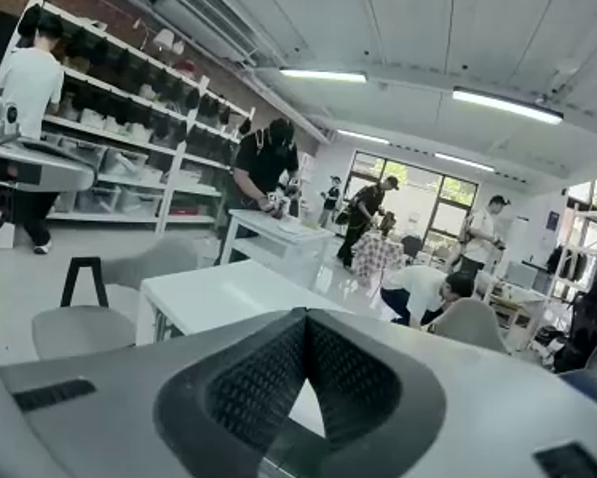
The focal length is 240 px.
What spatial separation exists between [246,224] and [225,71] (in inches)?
125.00

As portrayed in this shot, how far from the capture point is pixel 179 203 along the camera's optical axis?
10.863 feet

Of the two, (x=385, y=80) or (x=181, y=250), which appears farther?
(x=385, y=80)

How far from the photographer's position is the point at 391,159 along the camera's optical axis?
206.08 inches

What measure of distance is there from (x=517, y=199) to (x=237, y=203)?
18.625 feet

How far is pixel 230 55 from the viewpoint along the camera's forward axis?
295.2cm

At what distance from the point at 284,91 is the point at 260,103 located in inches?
25.36

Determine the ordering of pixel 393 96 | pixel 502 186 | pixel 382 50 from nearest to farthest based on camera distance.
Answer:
pixel 382 50 < pixel 393 96 < pixel 502 186

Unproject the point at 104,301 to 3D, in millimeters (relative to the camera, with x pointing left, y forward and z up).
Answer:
(809, 877, -290)

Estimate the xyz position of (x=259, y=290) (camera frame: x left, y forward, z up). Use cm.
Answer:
(7.0, 43.5, -9.2)

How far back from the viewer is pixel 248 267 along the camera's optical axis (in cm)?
51.1

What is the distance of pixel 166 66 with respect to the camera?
6.944ft

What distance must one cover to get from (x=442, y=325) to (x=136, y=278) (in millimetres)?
1637

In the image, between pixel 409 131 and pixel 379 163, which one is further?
pixel 379 163

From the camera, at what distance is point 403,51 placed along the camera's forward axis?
2138 millimetres

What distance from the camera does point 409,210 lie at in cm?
536.2

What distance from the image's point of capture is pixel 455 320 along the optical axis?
1338mm

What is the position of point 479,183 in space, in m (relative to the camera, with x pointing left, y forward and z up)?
(-4.028, 4.469, 1.102)

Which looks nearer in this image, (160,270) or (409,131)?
(160,270)

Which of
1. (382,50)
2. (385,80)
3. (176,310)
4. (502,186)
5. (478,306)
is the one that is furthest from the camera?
(502,186)

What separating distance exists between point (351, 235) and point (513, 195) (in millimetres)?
3817

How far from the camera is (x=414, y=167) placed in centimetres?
512.6

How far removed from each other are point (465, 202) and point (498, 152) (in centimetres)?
149.8
